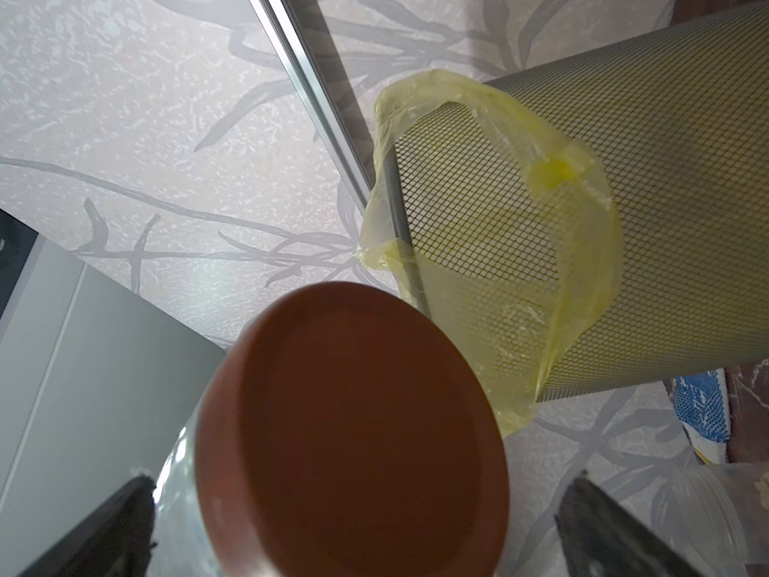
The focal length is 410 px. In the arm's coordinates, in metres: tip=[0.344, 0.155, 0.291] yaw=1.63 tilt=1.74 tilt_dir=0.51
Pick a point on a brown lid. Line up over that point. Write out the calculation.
Brown lid: at (353, 469)
Going straight down, the gripper lands at: (396, 492)
Gap right in the image: about -0.009 m
Gap up in the image: about -0.002 m
Image right, in the arm's axes = (cos(yaw), sin(yaw)) = (cos(1.63), sin(1.63)) = (-0.059, 0.998)
Image up, in the arm's axes = (-sin(yaw), cos(yaw)) = (-0.998, -0.059)
Move = gap right * image right + gap up * image up = -0.009 * (-0.059, 0.998) + (-0.002) * (-0.998, -0.059) = (0.003, -0.009) m
New position = tip + move = (0.344, 0.155) + (0.003, -0.009) = (0.347, 0.146) m
Distance to move = sqrt(0.003^2 + (-0.009)^2) = 0.009 m
Lined up to begin with (within 0.02 m)? 0.009 < 0.02, so yes
